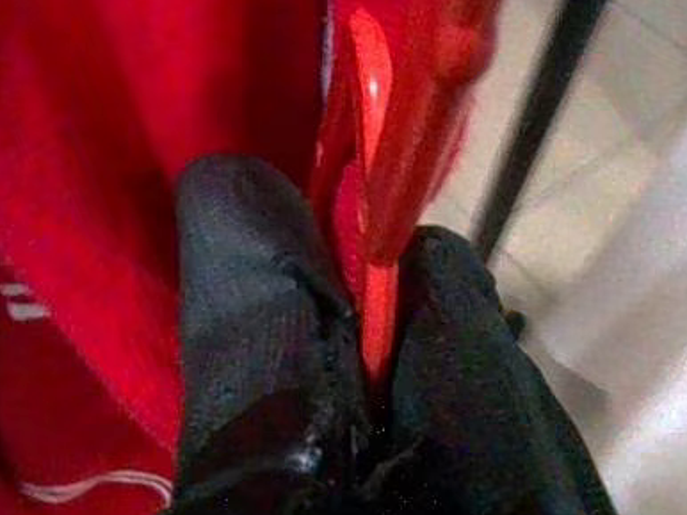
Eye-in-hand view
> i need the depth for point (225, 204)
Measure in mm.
77 millimetres
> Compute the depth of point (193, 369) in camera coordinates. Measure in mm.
65 millimetres
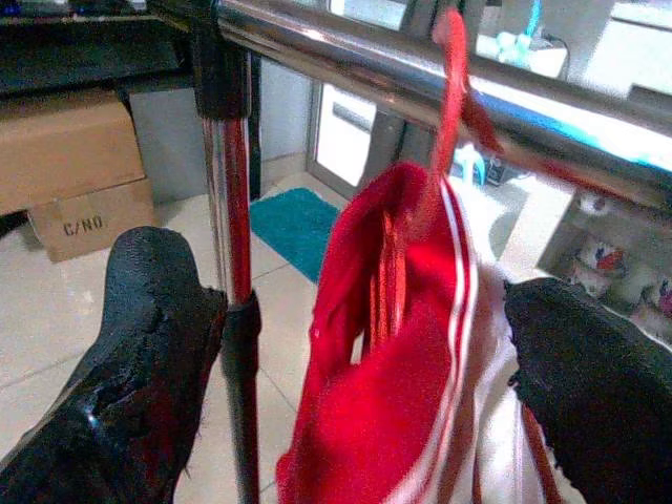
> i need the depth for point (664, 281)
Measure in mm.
665 millimetres
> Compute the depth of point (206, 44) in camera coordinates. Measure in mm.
164 millimetres
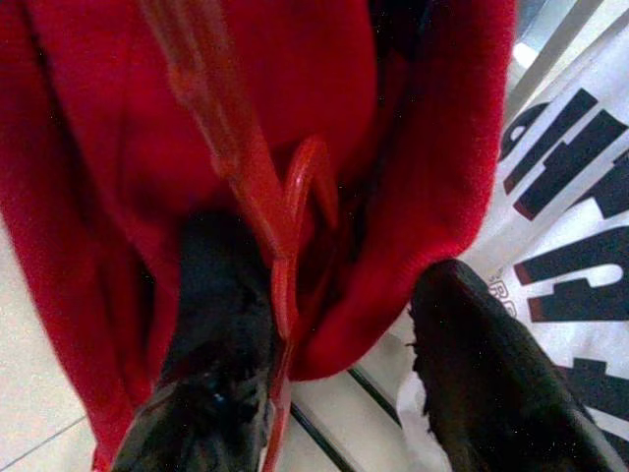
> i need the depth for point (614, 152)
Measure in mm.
266 millimetres
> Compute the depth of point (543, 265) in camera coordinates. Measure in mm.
305 millimetres
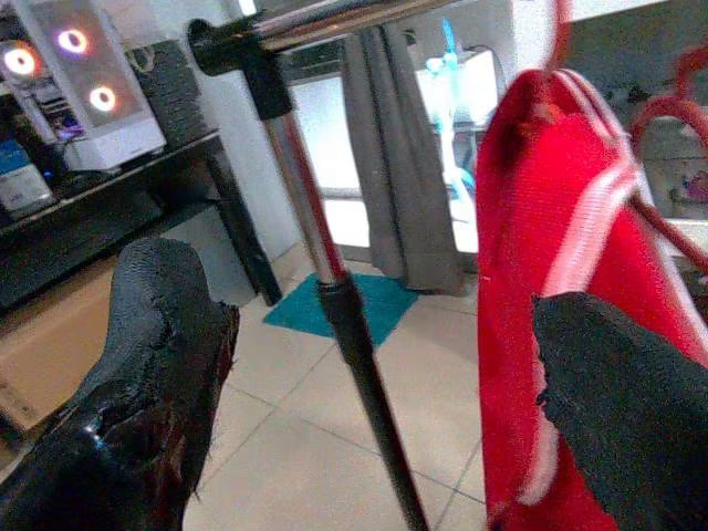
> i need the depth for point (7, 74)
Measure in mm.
1158 millimetres
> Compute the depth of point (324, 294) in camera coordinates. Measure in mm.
350 millimetres
